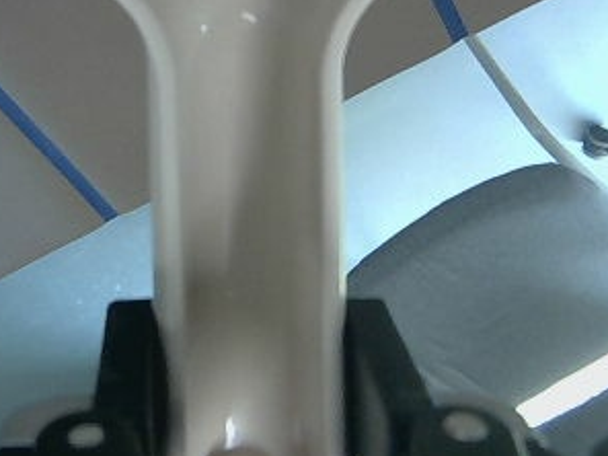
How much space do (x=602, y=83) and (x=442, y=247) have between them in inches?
21.19

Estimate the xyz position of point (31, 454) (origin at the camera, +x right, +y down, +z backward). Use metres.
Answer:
(-0.030, 0.025, -0.108)

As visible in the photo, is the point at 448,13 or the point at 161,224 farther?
the point at 448,13

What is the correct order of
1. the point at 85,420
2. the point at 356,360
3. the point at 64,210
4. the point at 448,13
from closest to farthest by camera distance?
1. the point at 85,420
2. the point at 356,360
3. the point at 448,13
4. the point at 64,210

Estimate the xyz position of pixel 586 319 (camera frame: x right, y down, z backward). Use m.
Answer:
(0.373, 0.119, -1.362)

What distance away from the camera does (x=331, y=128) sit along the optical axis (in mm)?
151

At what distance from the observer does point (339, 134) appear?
0.152 meters

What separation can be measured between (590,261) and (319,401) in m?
1.188

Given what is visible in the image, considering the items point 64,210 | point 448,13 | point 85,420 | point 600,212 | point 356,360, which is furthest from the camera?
point 600,212

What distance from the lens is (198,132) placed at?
15.0cm

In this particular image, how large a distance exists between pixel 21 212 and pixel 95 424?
487 mm

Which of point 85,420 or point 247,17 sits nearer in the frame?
point 85,420

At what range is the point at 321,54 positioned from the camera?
15.1 centimetres

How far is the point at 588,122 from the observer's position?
1.631m

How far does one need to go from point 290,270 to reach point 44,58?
396 millimetres

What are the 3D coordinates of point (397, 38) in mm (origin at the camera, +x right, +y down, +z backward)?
(52, -107, -543)

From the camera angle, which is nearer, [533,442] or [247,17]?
[533,442]

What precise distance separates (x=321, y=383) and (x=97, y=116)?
0.418 metres

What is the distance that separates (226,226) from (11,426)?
0.157 feet

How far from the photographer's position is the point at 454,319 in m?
1.316

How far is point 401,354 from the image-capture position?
139 millimetres

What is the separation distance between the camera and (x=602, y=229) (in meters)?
1.243

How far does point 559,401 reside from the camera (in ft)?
4.991
